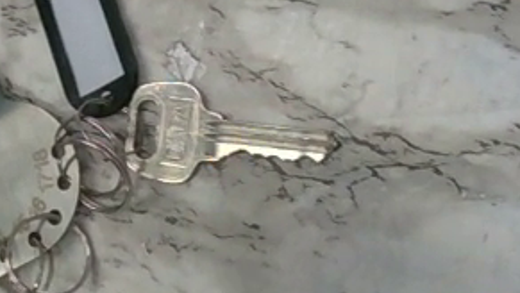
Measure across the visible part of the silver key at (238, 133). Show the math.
Real size ~ 5.1 cm
Edge pixels: (129, 133), (331, 133)
Apparent size = 331 - 129 = 202 px
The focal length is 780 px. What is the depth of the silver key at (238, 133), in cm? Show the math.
Distance = focal length * real size / apparent size = 780 * 5.1 / 202 = 19.7 cm
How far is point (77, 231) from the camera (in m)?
0.21
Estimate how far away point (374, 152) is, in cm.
17.8
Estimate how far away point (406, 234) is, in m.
0.18
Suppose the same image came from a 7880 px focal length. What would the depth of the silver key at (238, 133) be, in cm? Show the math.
Distance = focal length * real size / apparent size = 7880 * 5.1 / 202 = 199.0 cm
